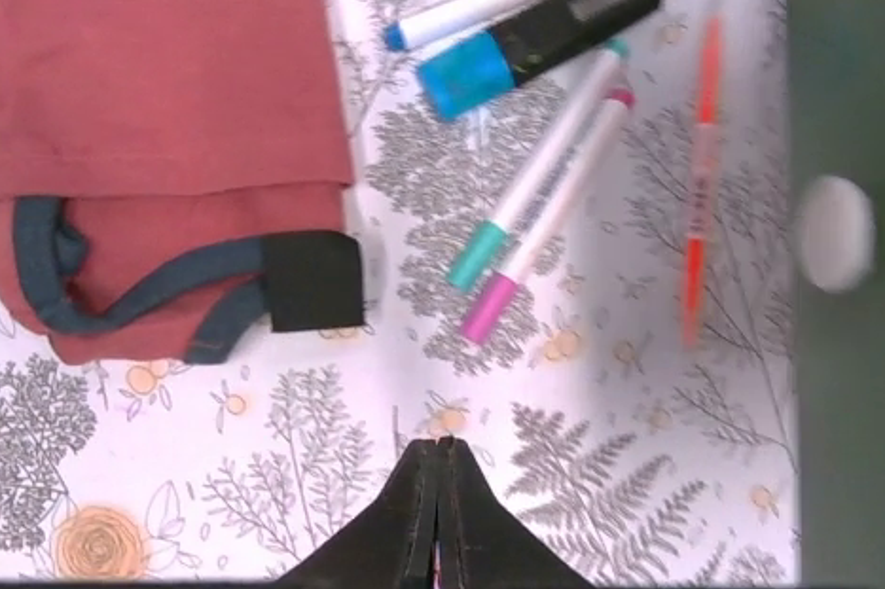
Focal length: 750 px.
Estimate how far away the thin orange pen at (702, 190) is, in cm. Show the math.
Real size ≈ 14.9 cm
Opposite edges: (693, 347), (715, 1)
Apparent size = sqrt((715 - 693)^2 + (347 - 1)^2) = 347 px
Depth = focal length * real size / apparent size = 750 * 14.9 / 347 = 32.2 cm
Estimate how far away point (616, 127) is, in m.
0.31
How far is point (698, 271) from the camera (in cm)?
31.9
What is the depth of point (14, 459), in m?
0.32
